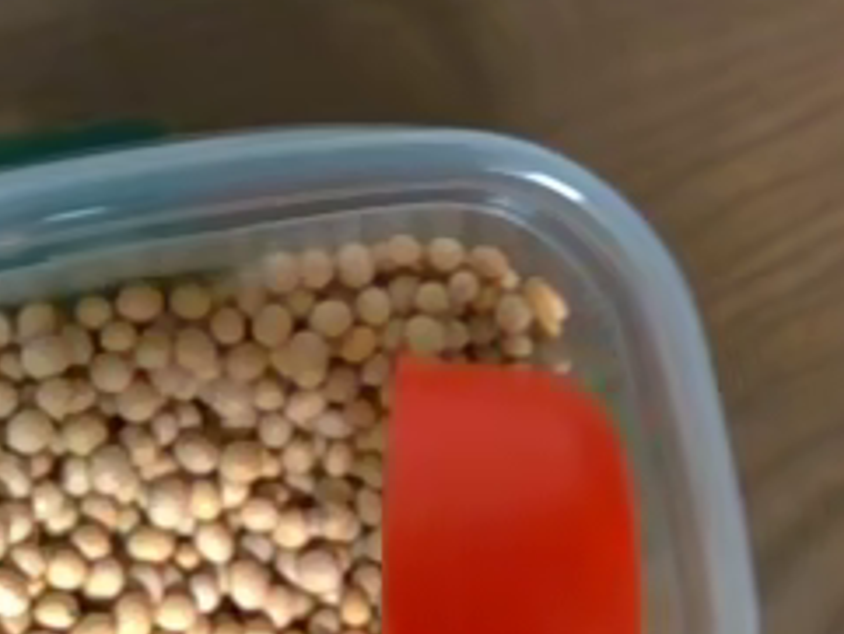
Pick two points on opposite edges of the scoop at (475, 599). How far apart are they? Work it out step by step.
True size ~ 3.0 cm
Edges: (384, 597), (639, 605)
Size in pixels = sqrt((639 - 384)**2 + (605 - 597)**2) = 255 px
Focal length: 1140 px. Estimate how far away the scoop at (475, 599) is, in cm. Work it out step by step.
Depth = focal length * true size / size in pixels = 1140 * 3.0 / 255 = 13.4 cm
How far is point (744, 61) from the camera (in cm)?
25.7
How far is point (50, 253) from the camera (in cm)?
15.7
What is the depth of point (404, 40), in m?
0.24
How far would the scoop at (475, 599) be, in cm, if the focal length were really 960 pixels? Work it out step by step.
Depth = focal length * true size / size in pixels = 960 * 3.0 / 255 = 11.3 cm
